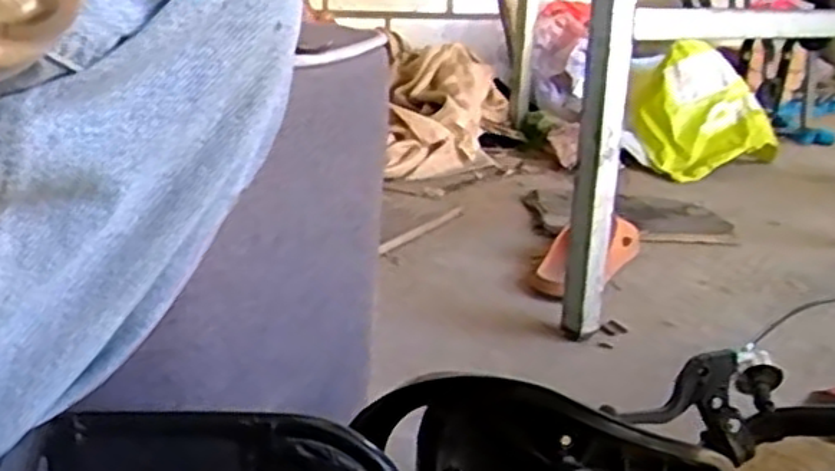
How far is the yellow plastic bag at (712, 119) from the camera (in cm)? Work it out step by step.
Opposite edges: (629, 118), (770, 118)
Real span ≈ 24.7 cm
Span in the image = 770 - 629 = 141 px
Focal length ≈ 860 px
Depth = focal length × real span / span in the image = 860 × 24.7 / 141 = 150.7 cm
